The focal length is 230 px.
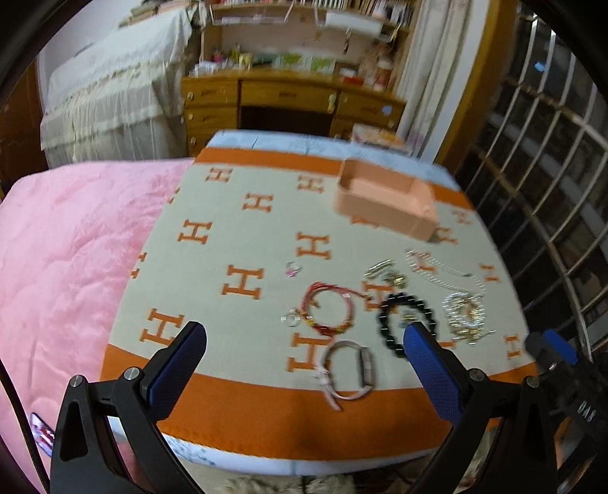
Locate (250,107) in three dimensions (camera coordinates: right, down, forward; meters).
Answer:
(-0.294, -0.843, 1.093)

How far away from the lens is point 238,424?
7.22 inches

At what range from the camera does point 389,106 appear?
948mm

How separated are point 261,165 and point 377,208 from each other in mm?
248

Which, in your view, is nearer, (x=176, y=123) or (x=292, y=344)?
(x=292, y=344)

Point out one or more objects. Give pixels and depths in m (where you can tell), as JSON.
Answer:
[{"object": "pink watch band", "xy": [348, 374]}, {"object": "pink blanket", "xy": [64, 274]}, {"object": "red cord bracelet", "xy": [328, 310]}, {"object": "H-patterned cloth", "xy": [236, 243], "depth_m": 0.320}]

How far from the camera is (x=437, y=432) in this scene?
185mm

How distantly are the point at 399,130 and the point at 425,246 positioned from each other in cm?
99.3

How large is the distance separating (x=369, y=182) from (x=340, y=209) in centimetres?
13.2

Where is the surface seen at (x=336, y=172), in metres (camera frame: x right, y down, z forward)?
(0.070, -0.178, 0.463)

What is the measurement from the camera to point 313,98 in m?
0.966

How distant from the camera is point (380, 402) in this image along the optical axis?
211 millimetres

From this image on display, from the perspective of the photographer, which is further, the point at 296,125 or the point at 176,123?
the point at 296,125

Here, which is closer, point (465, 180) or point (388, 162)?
point (388, 162)

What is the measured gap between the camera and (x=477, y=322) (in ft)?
0.925

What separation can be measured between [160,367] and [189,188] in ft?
1.273

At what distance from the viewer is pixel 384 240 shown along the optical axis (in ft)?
1.178

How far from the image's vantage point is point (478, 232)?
42.1cm
